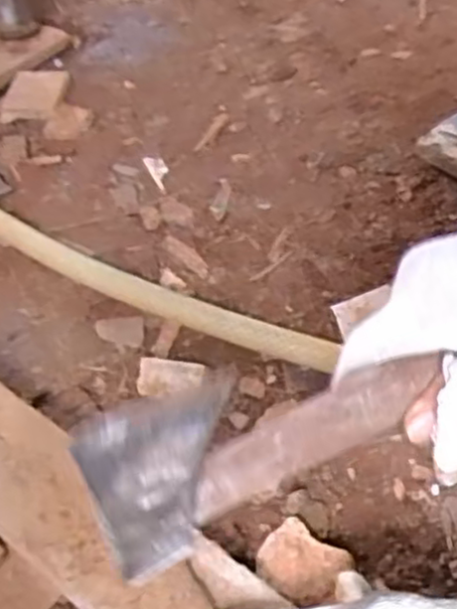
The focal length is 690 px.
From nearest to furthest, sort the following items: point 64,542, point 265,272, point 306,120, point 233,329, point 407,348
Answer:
1. point 407,348
2. point 64,542
3. point 233,329
4. point 265,272
5. point 306,120

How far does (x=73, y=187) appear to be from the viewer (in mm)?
606

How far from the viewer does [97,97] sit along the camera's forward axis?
683 mm

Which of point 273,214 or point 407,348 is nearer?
point 407,348

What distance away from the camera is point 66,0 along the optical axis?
2.652 feet

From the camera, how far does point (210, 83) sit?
0.684 metres

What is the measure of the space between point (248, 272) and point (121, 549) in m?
0.282

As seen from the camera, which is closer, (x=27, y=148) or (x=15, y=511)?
(x=15, y=511)

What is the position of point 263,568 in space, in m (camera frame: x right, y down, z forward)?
(0.019, 0.135, 0.372)

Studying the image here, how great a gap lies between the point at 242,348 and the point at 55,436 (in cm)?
12.9

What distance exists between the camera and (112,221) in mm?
565

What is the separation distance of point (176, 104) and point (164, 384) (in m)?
0.328

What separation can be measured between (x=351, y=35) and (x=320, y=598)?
582 millimetres

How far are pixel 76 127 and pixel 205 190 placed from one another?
0.507 feet

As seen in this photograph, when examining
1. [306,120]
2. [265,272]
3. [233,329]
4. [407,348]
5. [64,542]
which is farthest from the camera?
[306,120]

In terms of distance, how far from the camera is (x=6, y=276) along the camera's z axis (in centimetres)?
54.0

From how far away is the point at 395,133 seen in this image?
0.617m

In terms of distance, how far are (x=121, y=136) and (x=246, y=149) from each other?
0.122 metres

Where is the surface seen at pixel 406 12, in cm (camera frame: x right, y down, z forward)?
(20.3, -33.4, 74.7)

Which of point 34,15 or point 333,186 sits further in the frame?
point 34,15

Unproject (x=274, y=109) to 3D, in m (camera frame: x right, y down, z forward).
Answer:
(0.044, -0.187, 0.648)

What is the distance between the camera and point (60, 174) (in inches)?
24.49

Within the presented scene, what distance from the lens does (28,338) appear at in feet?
1.627
